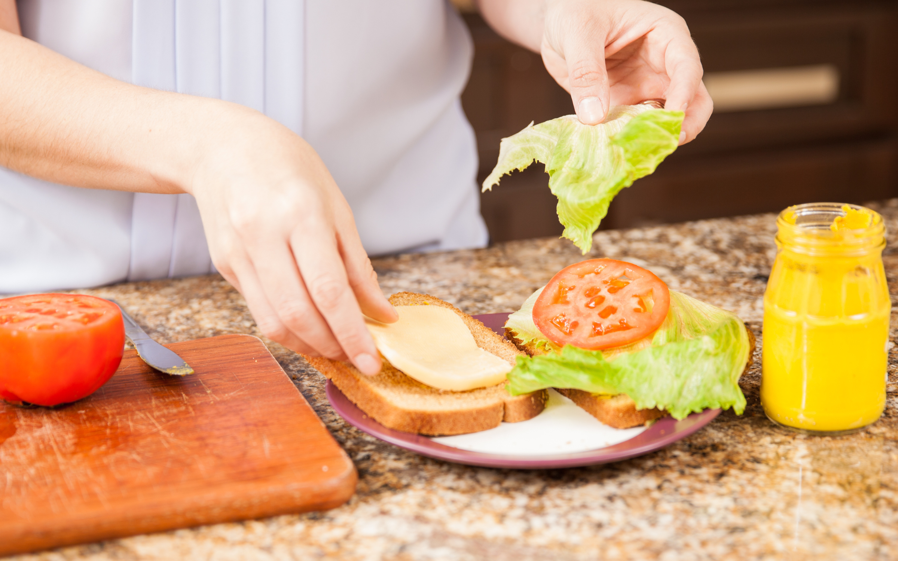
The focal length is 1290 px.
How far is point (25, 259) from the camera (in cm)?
94.3
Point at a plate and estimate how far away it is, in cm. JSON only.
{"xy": [523, 461], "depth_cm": 62.4}
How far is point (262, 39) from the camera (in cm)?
94.0
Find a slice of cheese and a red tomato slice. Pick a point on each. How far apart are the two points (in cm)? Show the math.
Slice of cheese: at (437, 349), depth ≈ 72.0 cm
Red tomato slice: at (602, 304), depth ≈ 72.2 cm
Offset across the image ≈ 9.5 cm
Depth offset = 72.2 − 72.0 = 0.2 cm
Distance = √(offset across the image² + depth offset²) = √(9.5² + 0.2²) = 9.5 cm
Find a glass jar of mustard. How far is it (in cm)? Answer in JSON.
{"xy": [825, 319], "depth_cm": 64.5}
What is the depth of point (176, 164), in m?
0.715
